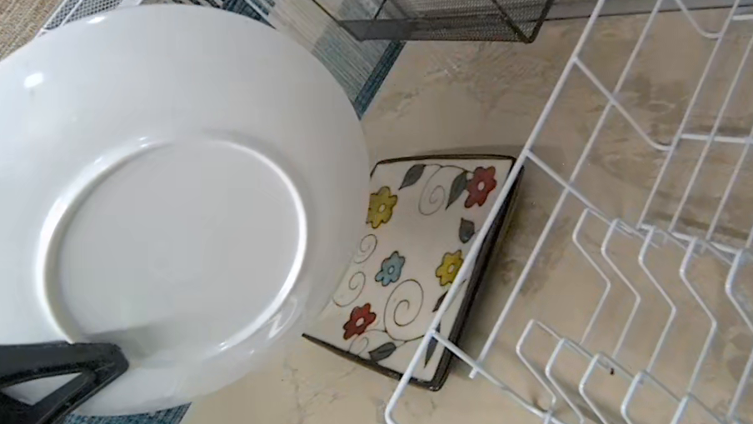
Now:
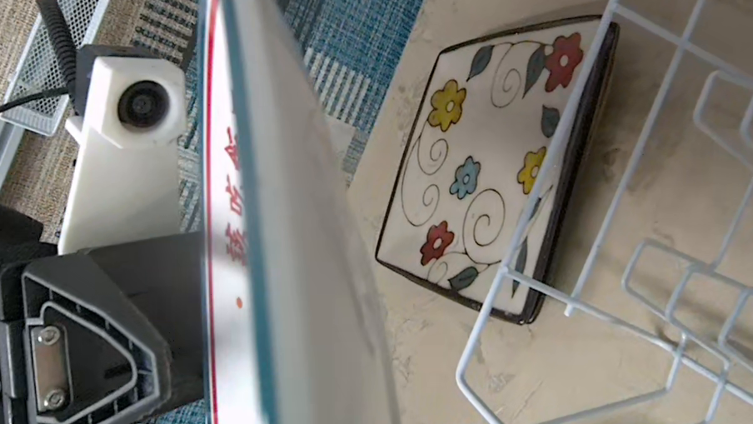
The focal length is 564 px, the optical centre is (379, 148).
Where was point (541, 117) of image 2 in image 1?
[459, 226]
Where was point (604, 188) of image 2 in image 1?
[502, 289]
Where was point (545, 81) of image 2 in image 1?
[464, 199]
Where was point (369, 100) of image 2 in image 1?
hidden
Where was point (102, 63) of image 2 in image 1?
moved
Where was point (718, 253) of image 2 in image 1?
[581, 343]
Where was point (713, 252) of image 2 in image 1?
[577, 343]
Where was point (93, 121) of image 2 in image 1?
moved
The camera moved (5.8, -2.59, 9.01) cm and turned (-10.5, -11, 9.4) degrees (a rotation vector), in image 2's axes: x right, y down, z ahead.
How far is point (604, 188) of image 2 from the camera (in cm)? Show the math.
Same point in image 1: (502, 289)
Lens distortion: small, but non-square pixels can throw off triangulation
Estimated depth ≈ 39.9 cm
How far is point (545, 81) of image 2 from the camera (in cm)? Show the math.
Same point in image 1: (464, 199)
Lens distortion: small
With the camera's turn undone = (464, 199) rotated by (10.5, 11, -9.4) degrees = (579, 71)
Parallax in x = 579 - 545 = 34 px
Pixels from centre = 579 - 379 = 200 px
Depth = (focal length × move right - pixels from centre × move ahead) / parallax = (564 × 5.8 - 200 × 9.01) / 34 = (3271.2 - 1802) / 34 = 1469.2 / 34 = 43.2 cm
